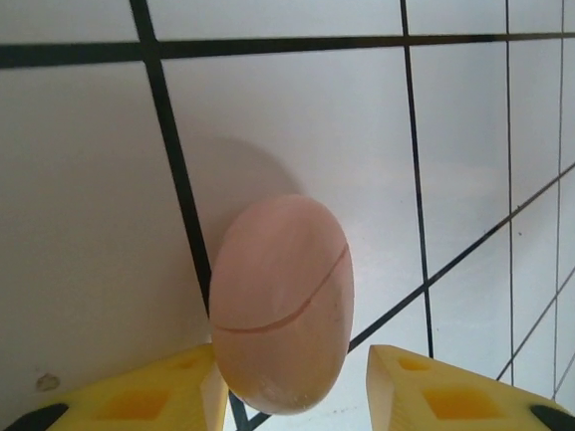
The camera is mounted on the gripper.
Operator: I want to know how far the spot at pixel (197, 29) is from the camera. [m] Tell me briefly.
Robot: Close to 0.090 m.
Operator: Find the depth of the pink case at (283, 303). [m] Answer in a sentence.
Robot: The camera is 0.071 m from the pink case at (283, 303).
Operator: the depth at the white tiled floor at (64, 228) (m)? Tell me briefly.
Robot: Looks like 0.075 m.
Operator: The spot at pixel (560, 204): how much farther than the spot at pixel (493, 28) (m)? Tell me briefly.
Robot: 0.110 m.
